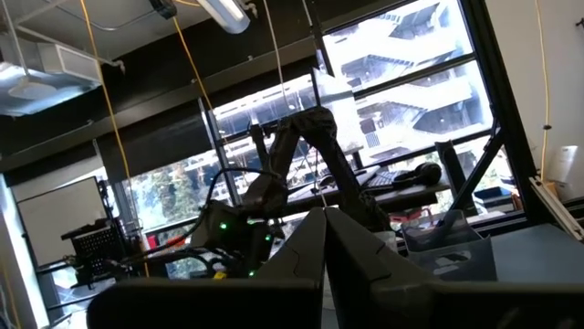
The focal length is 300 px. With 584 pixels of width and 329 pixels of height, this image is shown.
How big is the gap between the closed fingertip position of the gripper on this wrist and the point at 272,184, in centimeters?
41.6

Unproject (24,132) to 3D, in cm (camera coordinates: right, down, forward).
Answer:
(-334.0, -43.8, 360.7)

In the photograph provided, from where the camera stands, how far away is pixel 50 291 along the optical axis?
336.9cm

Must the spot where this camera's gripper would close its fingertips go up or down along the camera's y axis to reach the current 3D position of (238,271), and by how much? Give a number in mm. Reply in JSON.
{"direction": "down", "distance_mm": 142}

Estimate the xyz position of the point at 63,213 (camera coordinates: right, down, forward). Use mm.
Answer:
(-2464, 487, 3111)

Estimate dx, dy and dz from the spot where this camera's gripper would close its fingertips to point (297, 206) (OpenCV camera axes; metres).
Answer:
(0.004, 0.155, 1.203)

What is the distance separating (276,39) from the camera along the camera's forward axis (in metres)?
3.176

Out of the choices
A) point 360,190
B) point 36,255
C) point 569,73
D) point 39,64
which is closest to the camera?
point 360,190

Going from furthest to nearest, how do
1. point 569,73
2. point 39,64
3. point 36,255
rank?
point 36,255 → point 39,64 → point 569,73

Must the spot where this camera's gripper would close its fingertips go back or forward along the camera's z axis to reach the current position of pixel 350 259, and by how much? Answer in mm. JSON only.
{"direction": "back", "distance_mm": 38}

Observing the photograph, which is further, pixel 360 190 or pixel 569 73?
pixel 569 73

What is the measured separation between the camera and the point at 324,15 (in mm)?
3122

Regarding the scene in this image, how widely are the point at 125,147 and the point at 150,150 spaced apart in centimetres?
31.9

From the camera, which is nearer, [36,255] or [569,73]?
[569,73]

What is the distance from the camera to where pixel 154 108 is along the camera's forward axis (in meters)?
3.376

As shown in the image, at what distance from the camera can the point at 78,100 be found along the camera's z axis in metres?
3.491

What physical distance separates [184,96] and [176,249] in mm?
1775

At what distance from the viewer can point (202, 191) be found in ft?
11.238

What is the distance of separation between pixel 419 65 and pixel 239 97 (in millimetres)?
1953

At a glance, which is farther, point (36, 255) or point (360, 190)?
point (36, 255)

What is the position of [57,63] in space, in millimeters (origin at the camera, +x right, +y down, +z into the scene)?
(-2303, -1011, 2840)

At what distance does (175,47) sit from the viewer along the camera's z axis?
332.2 cm

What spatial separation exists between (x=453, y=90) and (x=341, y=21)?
4.481 feet

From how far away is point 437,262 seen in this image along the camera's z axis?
1.713 ft

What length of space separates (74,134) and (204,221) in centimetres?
396.0

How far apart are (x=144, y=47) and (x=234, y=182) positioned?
1869mm

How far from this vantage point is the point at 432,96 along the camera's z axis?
3.081m
